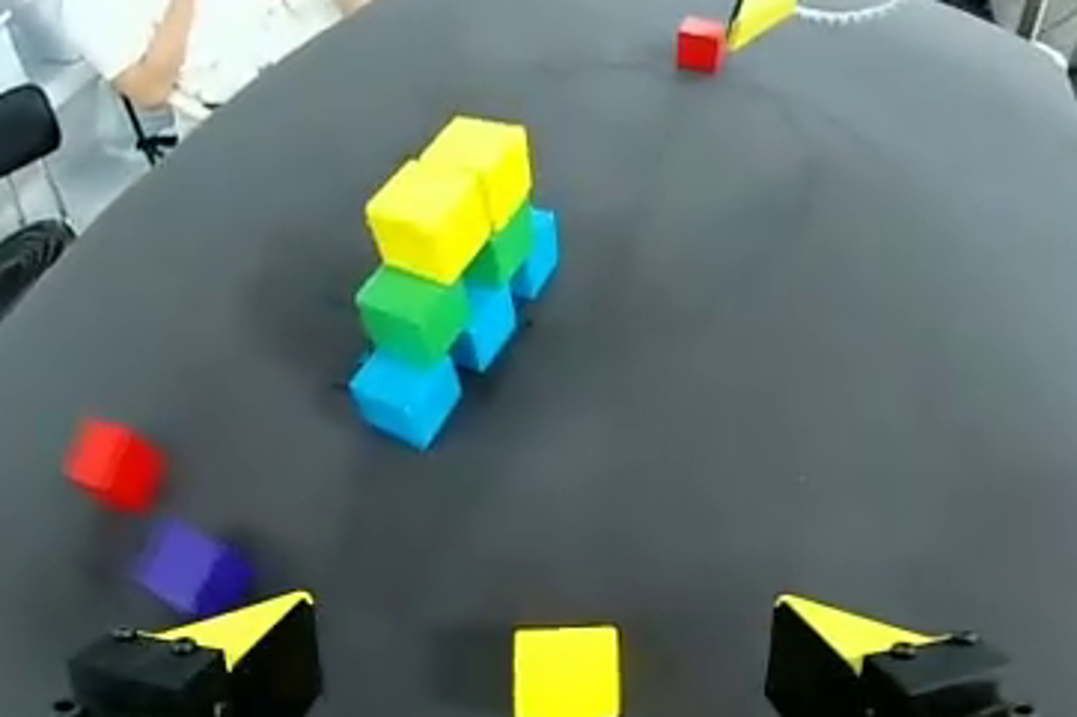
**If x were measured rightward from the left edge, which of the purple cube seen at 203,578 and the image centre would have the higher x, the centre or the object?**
the centre

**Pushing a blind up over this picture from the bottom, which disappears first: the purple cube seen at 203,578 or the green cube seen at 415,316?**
the purple cube

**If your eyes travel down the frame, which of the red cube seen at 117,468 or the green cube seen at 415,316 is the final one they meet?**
the red cube

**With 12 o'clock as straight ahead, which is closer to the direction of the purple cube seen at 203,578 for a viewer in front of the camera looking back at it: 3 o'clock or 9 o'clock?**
3 o'clock

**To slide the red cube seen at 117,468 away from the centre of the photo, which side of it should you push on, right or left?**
right

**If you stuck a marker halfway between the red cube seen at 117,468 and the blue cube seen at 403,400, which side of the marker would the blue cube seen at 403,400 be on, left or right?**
right

